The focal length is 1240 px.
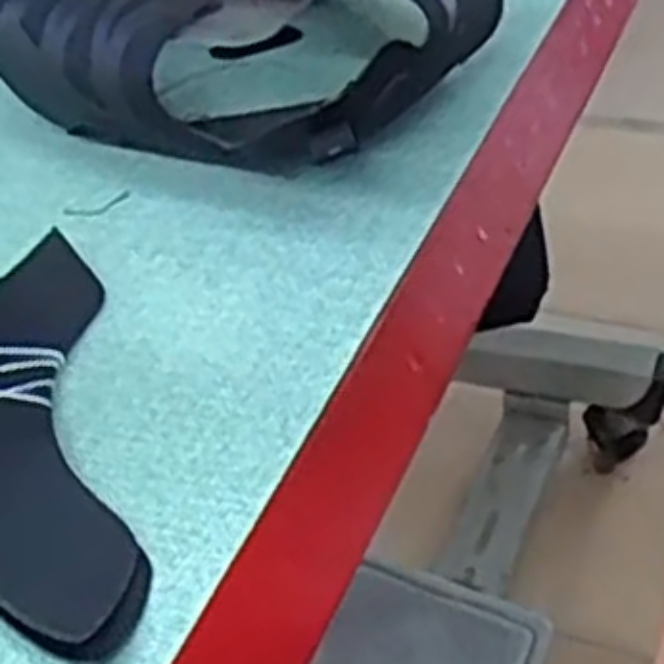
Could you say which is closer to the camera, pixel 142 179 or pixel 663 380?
pixel 142 179

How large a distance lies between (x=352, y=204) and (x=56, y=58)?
5.03 inches

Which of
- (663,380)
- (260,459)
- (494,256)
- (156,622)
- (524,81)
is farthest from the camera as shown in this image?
(663,380)

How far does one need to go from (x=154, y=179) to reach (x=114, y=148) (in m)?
0.022

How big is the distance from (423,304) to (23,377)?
0.131m

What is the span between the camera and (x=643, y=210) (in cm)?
194.5

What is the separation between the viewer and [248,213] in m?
0.439

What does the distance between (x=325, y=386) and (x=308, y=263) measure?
62 millimetres

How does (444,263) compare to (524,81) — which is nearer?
(444,263)

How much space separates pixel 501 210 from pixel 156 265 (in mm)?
133

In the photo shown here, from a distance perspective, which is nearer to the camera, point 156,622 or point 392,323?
point 156,622

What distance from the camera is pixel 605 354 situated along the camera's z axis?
1.304 m

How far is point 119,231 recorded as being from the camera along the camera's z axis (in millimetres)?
438

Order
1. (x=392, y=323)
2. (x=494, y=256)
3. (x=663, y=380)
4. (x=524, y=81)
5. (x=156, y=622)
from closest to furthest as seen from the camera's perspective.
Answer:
1. (x=156, y=622)
2. (x=392, y=323)
3. (x=494, y=256)
4. (x=524, y=81)
5. (x=663, y=380)

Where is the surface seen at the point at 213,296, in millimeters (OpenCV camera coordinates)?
(-38, -11, 400)

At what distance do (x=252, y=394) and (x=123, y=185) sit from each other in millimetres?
137

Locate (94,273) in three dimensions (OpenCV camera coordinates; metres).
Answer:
(-0.079, -0.019, 0.416)

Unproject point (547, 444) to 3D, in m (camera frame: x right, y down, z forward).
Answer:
(0.230, 0.120, 1.315)

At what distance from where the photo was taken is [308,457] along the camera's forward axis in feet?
1.128

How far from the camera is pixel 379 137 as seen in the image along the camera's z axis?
464 mm

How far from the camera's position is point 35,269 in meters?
0.413

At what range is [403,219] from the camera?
424 millimetres

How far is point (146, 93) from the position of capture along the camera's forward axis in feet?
1.465
